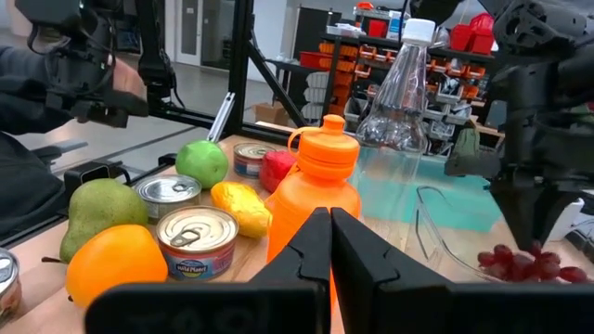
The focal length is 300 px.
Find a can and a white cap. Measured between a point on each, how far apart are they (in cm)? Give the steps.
Can: pixel (199, 228), depth ≈ 33.2 cm
White cap: pixel (419, 28), depth ≈ 31.5 cm
Gap in the image plane ≈ 32.0 cm
Depth gap = 33.2 - 31.5 = 1.7 cm
Distance = √(gap in the image plane² + depth gap²) = √(32.0² + 1.7²) = 32.0 cm
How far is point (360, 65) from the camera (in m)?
2.23
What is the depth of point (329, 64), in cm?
262.5
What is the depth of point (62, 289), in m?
0.28
